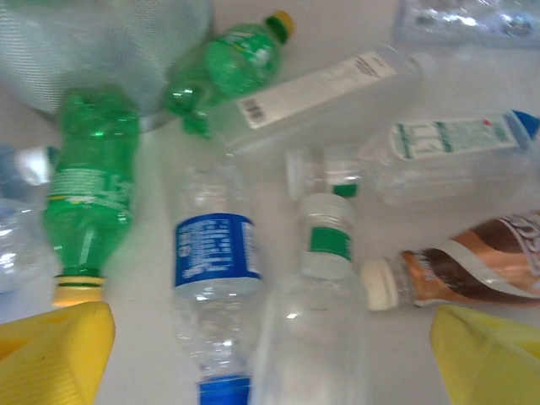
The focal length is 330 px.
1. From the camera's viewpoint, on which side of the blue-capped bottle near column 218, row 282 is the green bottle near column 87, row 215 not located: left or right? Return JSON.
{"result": "right"}
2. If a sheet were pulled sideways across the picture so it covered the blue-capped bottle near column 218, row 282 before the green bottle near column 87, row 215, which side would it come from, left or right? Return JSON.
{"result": "right"}
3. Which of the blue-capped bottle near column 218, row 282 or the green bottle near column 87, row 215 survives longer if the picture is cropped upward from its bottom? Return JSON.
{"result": "the green bottle"}
